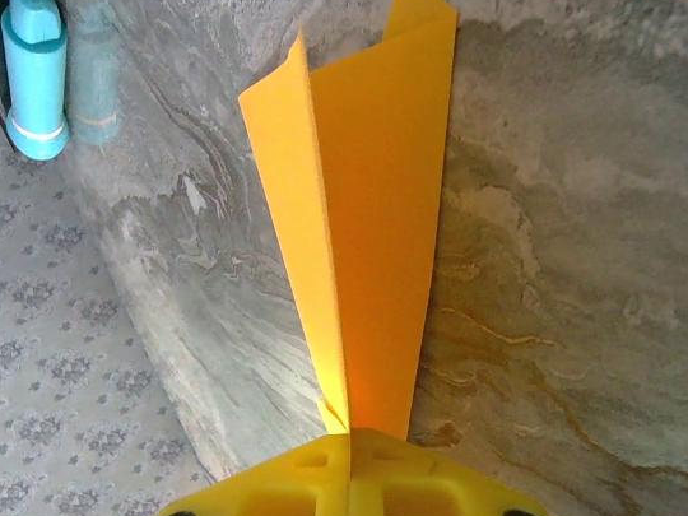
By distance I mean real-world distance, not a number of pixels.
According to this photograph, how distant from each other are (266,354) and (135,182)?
0.155 metres

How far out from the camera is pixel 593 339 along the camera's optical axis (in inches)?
3.14

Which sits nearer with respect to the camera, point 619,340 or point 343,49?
point 619,340

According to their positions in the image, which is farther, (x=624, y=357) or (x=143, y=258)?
(x=143, y=258)

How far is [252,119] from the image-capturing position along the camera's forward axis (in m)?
0.144

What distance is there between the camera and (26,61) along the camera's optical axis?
0.969 feet

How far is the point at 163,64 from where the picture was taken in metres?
0.188

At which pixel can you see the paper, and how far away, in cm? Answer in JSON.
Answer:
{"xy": [375, 217], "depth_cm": 10.0}

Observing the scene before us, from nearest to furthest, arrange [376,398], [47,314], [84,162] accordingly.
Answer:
[376,398] → [84,162] → [47,314]

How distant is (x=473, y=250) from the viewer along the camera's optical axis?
0.308 ft

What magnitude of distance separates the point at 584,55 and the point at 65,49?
326 millimetres

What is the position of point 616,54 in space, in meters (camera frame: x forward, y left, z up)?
(0.061, -0.033, 0.025)

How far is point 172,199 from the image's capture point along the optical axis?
0.837 feet

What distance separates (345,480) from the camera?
2.78 inches

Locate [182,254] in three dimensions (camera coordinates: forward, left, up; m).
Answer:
(0.285, 0.092, 0.002)

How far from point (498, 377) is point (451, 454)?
3.9 centimetres

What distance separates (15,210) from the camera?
0.662 metres

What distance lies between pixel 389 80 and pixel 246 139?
0.260 ft
